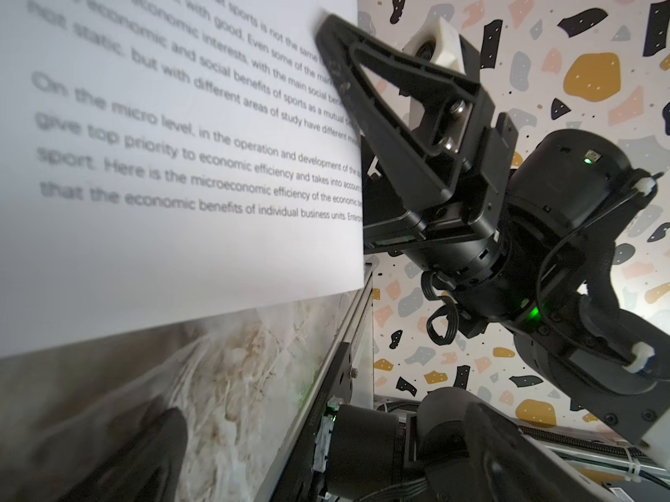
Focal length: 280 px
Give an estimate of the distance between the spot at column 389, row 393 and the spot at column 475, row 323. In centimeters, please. 43.3 cm.
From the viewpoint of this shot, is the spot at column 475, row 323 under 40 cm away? Yes.
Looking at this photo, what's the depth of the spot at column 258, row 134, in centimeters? 9.0 cm.
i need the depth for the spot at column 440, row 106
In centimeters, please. 13.2 cm.
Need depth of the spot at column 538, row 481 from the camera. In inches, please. 2.5 in.
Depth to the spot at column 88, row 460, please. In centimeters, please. 6.7 cm.
